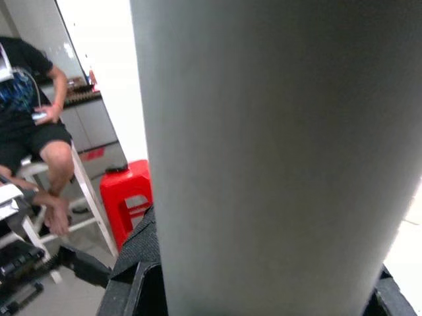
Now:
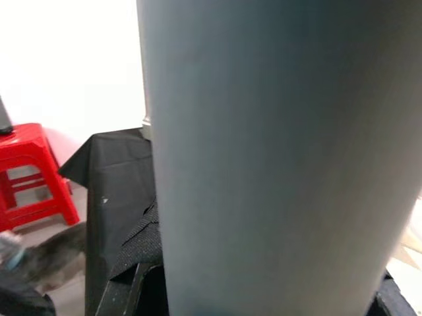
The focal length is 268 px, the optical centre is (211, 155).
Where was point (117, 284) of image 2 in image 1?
on the gripper
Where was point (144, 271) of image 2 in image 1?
on the gripper
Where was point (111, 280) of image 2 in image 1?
on the gripper
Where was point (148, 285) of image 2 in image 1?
on the gripper
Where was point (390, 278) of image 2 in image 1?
on the gripper
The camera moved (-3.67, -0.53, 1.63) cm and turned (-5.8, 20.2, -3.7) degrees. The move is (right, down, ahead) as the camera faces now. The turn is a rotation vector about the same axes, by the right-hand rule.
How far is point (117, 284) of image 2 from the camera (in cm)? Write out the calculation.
Same point in image 1: it moves with the camera, so can't triangulate
Depth by eye ≈ 6.4 cm
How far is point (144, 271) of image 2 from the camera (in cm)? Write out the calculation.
Same point in image 1: it moves with the camera, so can't triangulate
Depth by eye ≈ 6.5 cm
